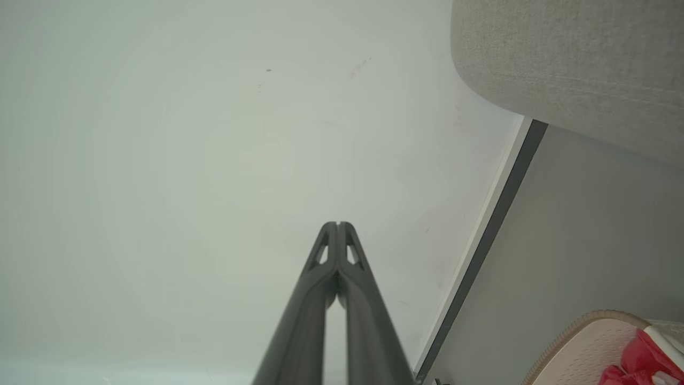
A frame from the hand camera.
How far is the point at (x=450, y=268) from me, looking through this camera?
[A] 2.723 m
[B] 1.770 m
[C] 0.748 m
[D] 1.151 m
C
Need the farther of the point at (x=503, y=32) and the point at (x=180, y=287) from the camera.
[A] the point at (x=503, y=32)
[B] the point at (x=180, y=287)
B
Estimate the camera's range to the point at (x=196, y=139).
[A] 0.823 m
[B] 1.289 m
[C] 0.336 m
[D] 0.526 m
D
Find the difference in distance from the camera, the point at (x=194, y=86) versus the point at (x=511, y=40).
[A] 0.260 m
[B] 0.148 m
A
I'd like the distance from the camera to the point at (x=511, y=33).
[A] 0.216 m
[B] 0.949 m
[C] 0.353 m
[D] 0.579 m
A
